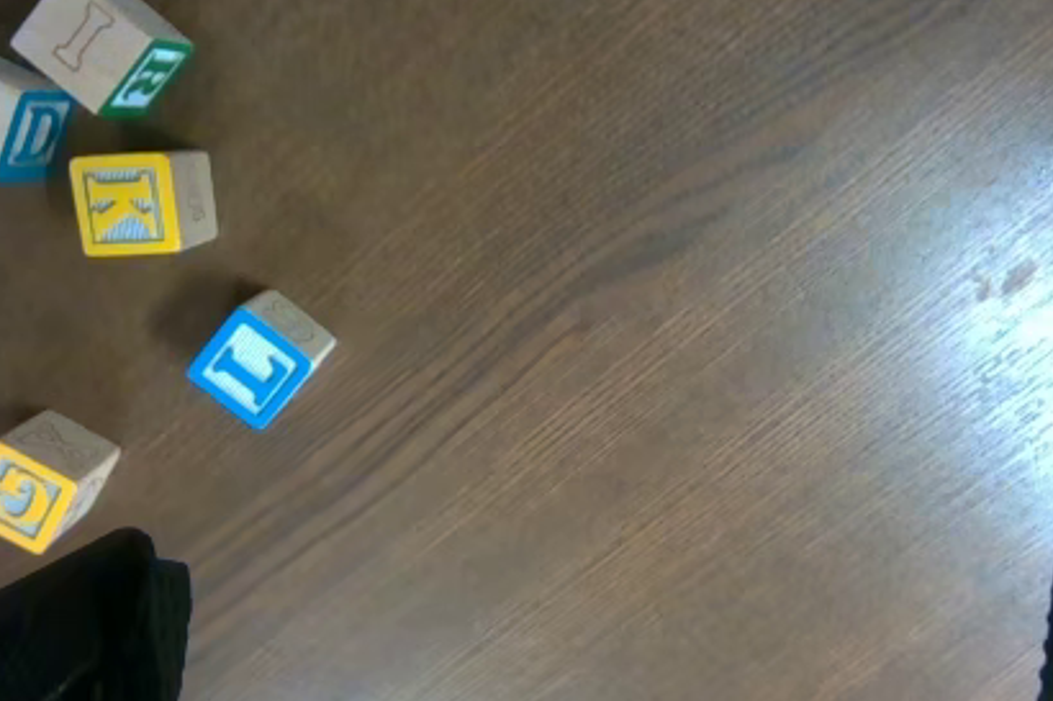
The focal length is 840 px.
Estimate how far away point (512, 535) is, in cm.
31.3
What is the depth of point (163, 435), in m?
0.302
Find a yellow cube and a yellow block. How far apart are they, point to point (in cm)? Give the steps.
Yellow cube: pixel (145, 193), depth ≈ 25.5 cm
Yellow block: pixel (19, 496), depth ≈ 27.2 cm
Gap across the image ≈ 11.1 cm
Depth gap = 27.2 - 25.5 = 1.7 cm
Total distance = sqrt(gap across the image^2 + depth gap^2) = sqrt(11.1^2 + 1.7^2) = 11.2 cm
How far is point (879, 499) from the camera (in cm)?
31.5
